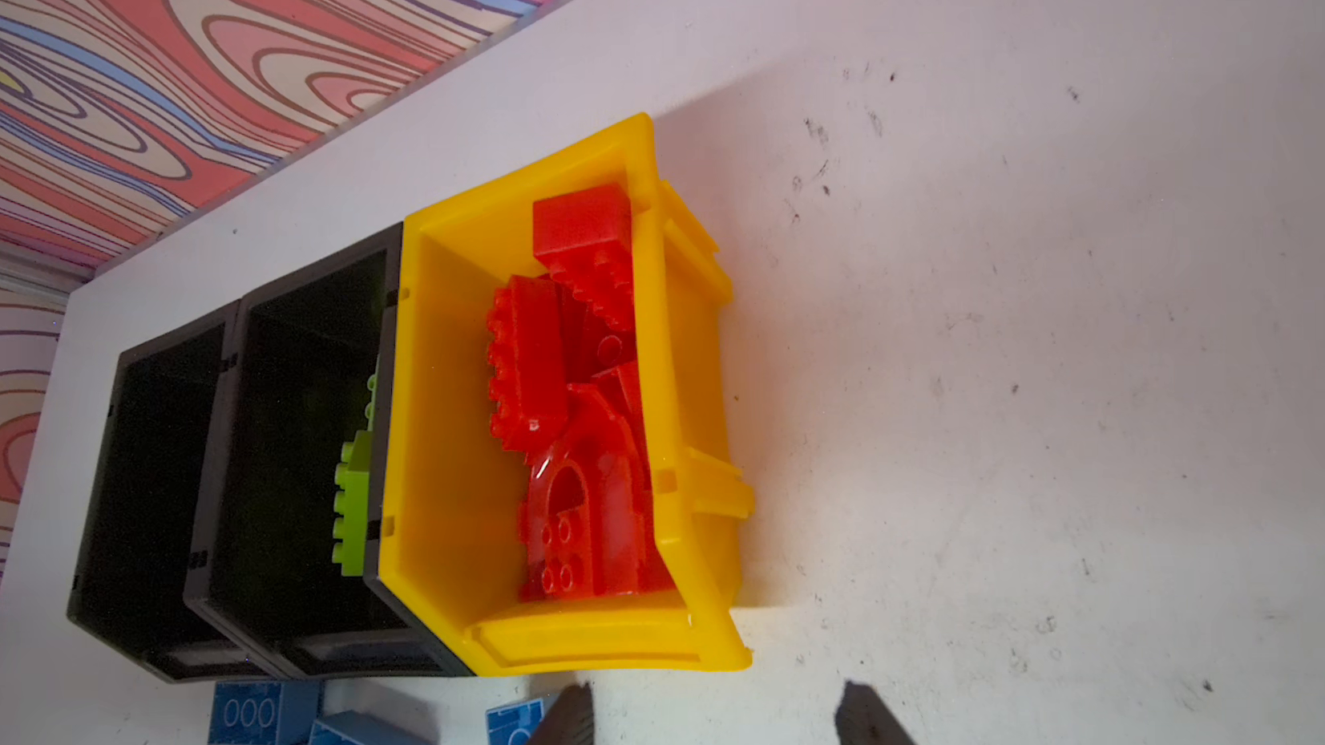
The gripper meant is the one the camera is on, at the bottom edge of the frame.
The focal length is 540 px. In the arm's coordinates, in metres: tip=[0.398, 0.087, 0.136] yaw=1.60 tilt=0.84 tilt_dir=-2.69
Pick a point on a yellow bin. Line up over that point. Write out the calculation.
Yellow bin: at (443, 429)
Going straight down, the gripper lands at: (839, 639)
Error right in the picture: about -0.140 m
Error up in the picture: about 0.075 m
Picture right, in the arm's axes = (cos(yaw), sin(yaw)) = (cos(1.60), sin(1.60)) = (-0.029, 1.000)
Picture up, in the arm's axes = (-sin(yaw), cos(yaw)) = (-1.000, -0.029)
Move = error right * picture right + error up * picture up = -0.140 * (-0.029, 1.000) + 0.075 * (-1.000, -0.029) = (-0.071, -0.142) m
Target = tip + move = (0.398, 0.087) + (-0.071, -0.142) = (0.327, -0.055) m
Length of the move = sqrt((-0.071)^2 + (-0.142)^2) = 0.159 m
Lined up before moving (within 0.02 m)? 0.159 >= 0.02, so no
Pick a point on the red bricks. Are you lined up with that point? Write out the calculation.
Red bricks: at (586, 395)
Going straight down, the gripper lands at: (839, 639)
Error right in the picture: about -0.084 m
Error up in the picture: about 0.086 m
Picture right, in the arm's axes = (cos(yaw), sin(yaw)) = (cos(1.60), sin(1.60)) = (-0.029, 1.000)
Picture up, in the arm's axes = (-sin(yaw), cos(yaw)) = (-1.000, -0.029)
Move = error right * picture right + error up * picture up = -0.084 * (-0.029, 1.000) + 0.086 * (-1.000, -0.029) = (-0.084, -0.086) m
Target = tip + move = (0.398, 0.087) + (-0.084, -0.086) = (0.314, 0.001) m
Length of the move = sqrt((-0.084)^2 + (-0.086)^2) = 0.120 m
Lined up (within 0.02 m)? 0.120 >= 0.02, so no
